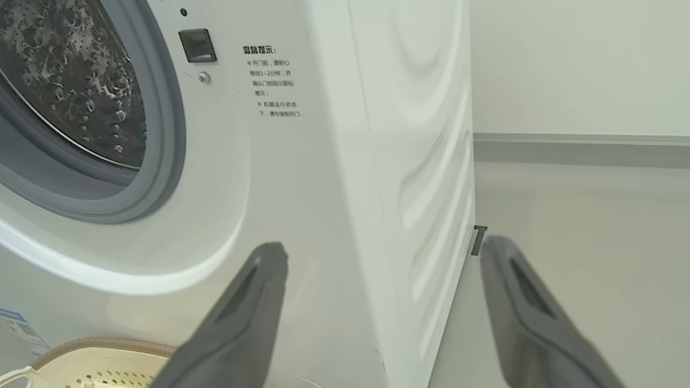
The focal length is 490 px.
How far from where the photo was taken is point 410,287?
479 mm

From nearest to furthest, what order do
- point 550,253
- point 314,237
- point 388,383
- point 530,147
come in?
1. point 314,237
2. point 388,383
3. point 550,253
4. point 530,147

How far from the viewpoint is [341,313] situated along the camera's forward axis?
1.345ft

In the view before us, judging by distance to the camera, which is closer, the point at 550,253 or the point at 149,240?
the point at 149,240

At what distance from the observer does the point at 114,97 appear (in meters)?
0.471

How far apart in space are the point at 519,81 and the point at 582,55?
0.386ft

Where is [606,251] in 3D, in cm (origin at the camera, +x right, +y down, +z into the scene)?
(41.4, 9.1, 75.5)

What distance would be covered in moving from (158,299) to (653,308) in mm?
628

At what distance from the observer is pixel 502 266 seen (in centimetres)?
9.9

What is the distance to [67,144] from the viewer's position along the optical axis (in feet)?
1.674

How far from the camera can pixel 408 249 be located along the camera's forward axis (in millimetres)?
461

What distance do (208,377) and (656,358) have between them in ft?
2.211

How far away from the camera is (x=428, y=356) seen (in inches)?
22.86

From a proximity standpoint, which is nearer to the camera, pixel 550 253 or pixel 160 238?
pixel 160 238

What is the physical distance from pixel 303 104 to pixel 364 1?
0.283ft

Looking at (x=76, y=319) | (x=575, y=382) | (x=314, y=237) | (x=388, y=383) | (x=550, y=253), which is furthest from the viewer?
(x=550, y=253)

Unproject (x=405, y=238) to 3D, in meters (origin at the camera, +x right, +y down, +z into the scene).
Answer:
(0.055, 0.040, 0.452)

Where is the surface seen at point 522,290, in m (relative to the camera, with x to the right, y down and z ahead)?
(0.034, 0.019, 0.094)

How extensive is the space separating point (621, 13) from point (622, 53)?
6.9 cm

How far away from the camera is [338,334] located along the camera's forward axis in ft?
1.407

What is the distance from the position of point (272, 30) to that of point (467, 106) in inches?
16.49

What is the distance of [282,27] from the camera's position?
0.909ft

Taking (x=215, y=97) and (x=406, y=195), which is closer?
(x=215, y=97)
